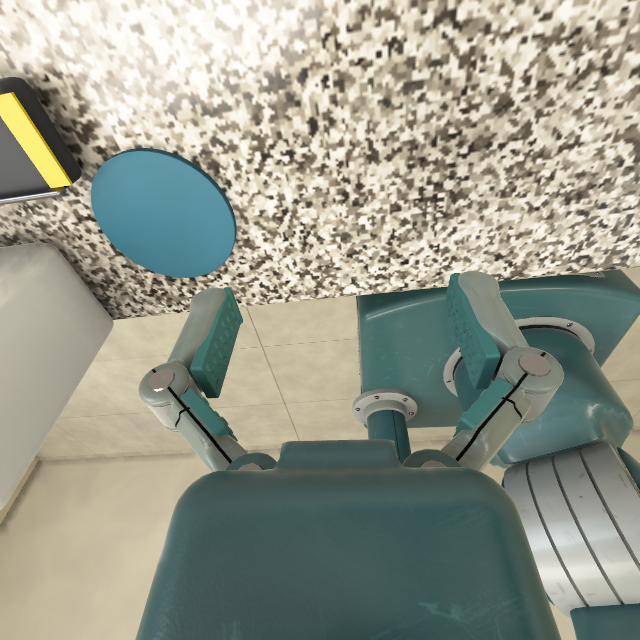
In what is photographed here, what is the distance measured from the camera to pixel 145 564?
2.042 m

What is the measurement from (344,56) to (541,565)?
1.242 ft

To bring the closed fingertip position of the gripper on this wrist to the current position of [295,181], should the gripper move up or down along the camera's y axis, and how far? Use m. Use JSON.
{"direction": "up", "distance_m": 0.089}

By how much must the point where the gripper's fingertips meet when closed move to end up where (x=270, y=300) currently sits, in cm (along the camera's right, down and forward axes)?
(-5.2, -1.0, 20.6)

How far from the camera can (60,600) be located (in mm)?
1976

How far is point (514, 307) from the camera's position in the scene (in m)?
0.358

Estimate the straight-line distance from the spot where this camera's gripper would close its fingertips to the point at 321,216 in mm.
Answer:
162

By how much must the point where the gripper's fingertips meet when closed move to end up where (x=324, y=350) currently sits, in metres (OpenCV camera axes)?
(0.015, 0.155, 1.574)

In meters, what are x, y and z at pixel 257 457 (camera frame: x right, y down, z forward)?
(-0.013, 0.029, 0.074)

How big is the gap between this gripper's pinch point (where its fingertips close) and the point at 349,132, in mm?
153

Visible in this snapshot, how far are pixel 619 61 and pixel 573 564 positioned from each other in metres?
0.332

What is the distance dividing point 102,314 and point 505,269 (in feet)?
1.175

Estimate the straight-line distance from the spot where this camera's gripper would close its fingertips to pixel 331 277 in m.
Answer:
0.188

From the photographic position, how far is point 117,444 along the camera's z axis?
7.970 feet

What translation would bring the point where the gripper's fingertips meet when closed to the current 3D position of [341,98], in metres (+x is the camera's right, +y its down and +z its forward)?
(0.006, -0.125, 0.092)

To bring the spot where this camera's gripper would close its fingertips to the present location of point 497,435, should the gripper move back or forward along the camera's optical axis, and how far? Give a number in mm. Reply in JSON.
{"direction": "back", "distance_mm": 44}

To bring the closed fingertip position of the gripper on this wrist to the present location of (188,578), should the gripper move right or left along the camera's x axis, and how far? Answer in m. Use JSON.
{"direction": "left", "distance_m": 0.025}

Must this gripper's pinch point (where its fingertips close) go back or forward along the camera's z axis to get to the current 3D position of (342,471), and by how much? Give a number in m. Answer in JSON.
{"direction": "back", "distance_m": 0.059}

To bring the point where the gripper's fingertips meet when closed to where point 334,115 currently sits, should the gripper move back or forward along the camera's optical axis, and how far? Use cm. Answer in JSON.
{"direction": "forward", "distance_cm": 9.8}

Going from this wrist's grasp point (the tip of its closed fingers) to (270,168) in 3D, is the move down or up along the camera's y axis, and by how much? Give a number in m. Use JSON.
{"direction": "up", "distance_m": 0.095}
